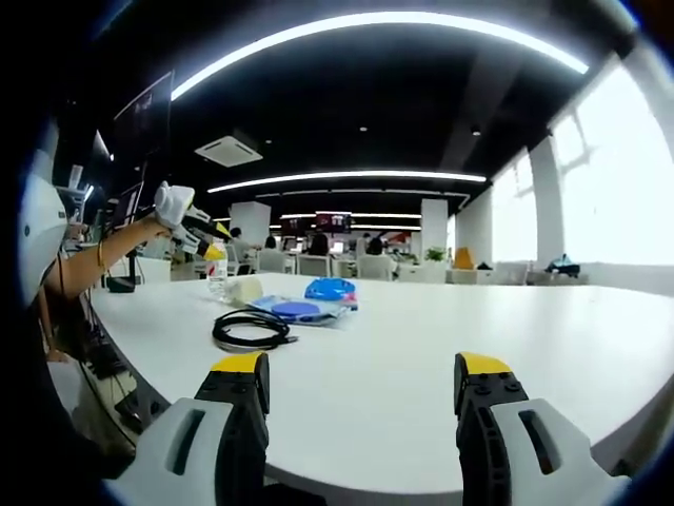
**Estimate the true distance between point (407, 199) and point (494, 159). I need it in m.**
roughly 2.39 m

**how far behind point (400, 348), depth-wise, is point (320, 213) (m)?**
Point (320, 213) sits 4.90 m further back.

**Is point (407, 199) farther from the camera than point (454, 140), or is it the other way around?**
I think point (407, 199).

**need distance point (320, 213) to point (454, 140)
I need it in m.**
Approximately 3.37 m.

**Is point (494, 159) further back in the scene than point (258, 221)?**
no

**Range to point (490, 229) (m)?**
3.76 m, roughly.

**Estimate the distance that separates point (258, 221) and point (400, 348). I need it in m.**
Roughly 5.48 m.

